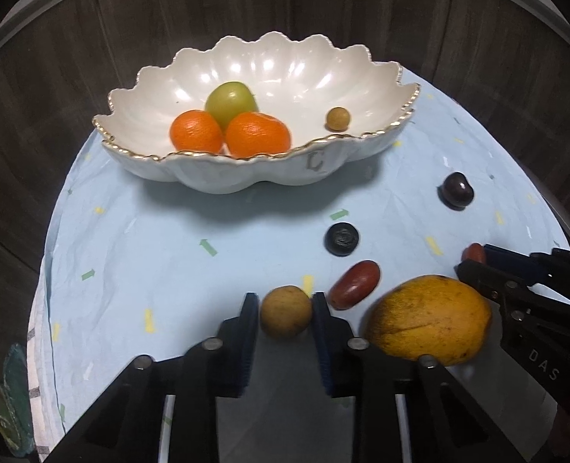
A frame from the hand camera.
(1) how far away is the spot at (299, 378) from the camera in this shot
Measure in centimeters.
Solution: Close to 10.3 cm.
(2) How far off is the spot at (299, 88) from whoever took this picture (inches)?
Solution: Roughly 9.9 in.
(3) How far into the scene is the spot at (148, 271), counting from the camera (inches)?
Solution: 5.3 in, roughly.
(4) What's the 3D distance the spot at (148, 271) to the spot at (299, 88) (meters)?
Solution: They're about 0.254 m apart.
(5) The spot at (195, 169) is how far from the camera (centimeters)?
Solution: Approximately 10.0 cm.
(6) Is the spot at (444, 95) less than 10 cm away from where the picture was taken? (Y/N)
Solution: N
